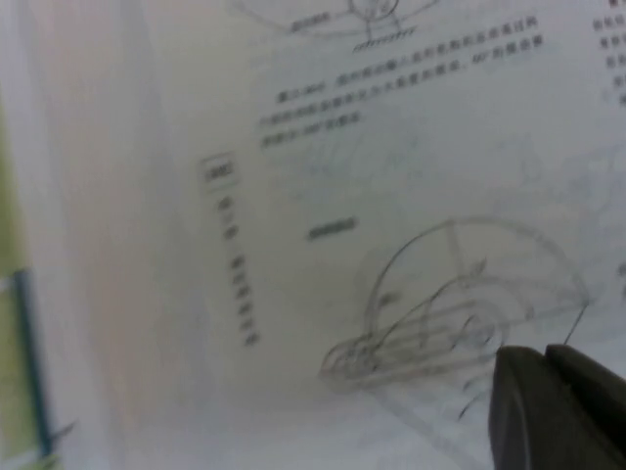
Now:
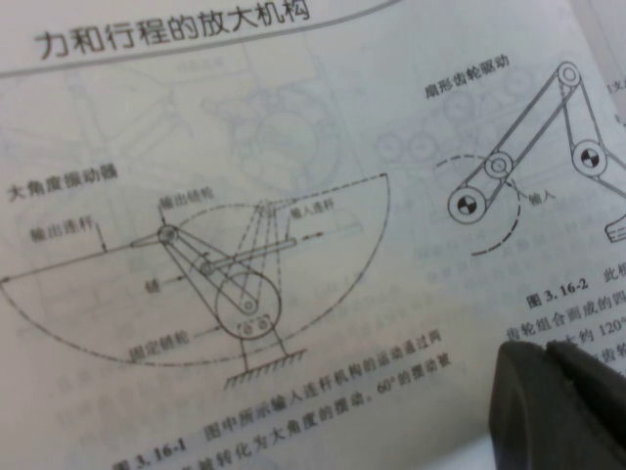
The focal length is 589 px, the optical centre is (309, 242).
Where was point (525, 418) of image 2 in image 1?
on the gripper
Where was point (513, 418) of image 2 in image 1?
on the gripper
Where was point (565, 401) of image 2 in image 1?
on the gripper
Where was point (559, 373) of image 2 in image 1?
on the gripper
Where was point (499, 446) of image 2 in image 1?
on the gripper
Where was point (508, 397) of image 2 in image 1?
on the gripper
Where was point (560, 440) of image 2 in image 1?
on the gripper
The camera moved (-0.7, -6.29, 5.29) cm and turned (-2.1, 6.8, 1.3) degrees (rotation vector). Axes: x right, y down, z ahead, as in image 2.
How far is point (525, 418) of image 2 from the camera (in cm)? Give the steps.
In image 1: it moves with the camera, so can't triangulate
Estimated depth ~ 8.7 cm
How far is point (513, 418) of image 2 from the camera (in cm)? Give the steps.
In image 1: it moves with the camera, so can't triangulate
Estimated depth ~ 9.9 cm
